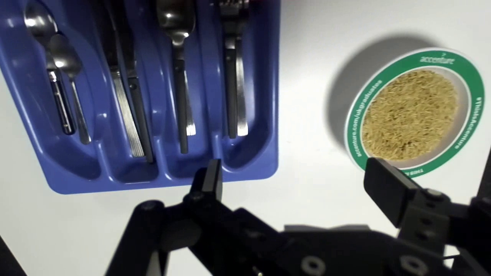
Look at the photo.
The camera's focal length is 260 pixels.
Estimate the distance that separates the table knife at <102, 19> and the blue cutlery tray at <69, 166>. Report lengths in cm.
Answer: 18 centimeters
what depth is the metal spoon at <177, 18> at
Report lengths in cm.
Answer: 28 centimeters
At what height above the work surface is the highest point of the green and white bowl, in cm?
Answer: 5 centimeters
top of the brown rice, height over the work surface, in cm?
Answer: 4 centimeters
